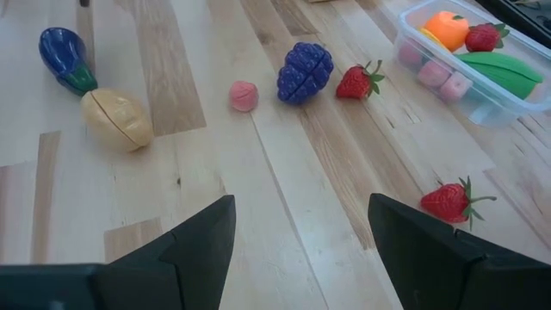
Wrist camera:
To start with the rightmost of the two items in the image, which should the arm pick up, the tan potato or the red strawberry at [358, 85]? The red strawberry
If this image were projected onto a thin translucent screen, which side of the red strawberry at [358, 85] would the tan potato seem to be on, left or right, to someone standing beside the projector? Left
